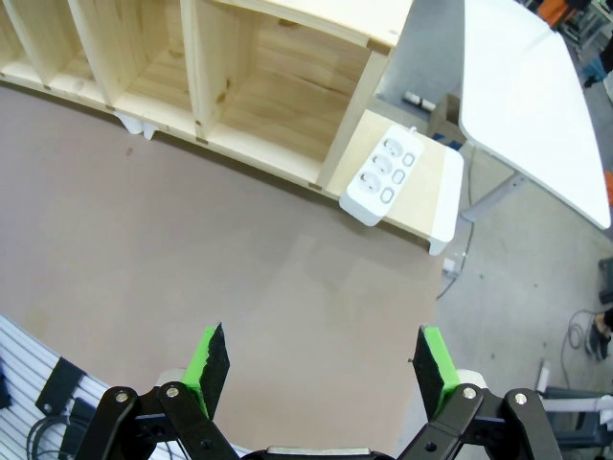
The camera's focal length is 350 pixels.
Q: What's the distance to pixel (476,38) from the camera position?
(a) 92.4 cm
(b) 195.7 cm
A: a
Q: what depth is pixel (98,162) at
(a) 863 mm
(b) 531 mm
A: b
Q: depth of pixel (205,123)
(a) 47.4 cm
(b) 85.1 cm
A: a
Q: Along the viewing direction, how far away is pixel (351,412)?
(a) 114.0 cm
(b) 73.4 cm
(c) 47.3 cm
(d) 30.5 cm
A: c
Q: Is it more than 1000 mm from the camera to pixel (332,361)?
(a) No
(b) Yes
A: a
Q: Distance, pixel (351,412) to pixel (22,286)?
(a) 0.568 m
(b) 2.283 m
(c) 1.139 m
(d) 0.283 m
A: a
